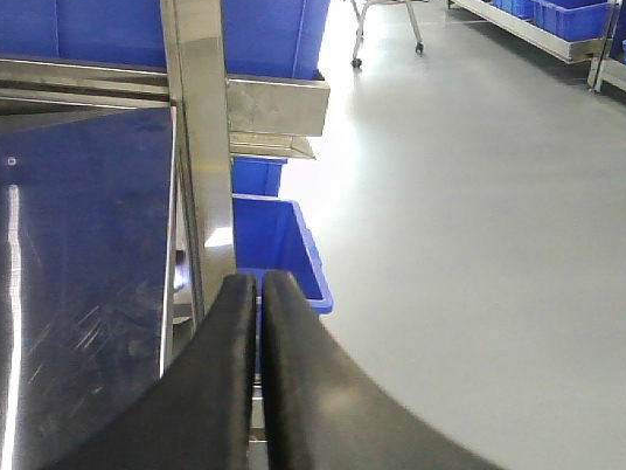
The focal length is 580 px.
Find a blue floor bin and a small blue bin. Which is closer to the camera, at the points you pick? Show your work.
Blue floor bin: pixel (272, 235), depth ≈ 126.1 cm
Small blue bin: pixel (574, 14), depth ≈ 274.2 cm
Comparison: 126.1 < 274.2
Closer to the camera: blue floor bin
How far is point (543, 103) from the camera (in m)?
2.667
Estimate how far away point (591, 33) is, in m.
2.783
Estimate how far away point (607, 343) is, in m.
1.343
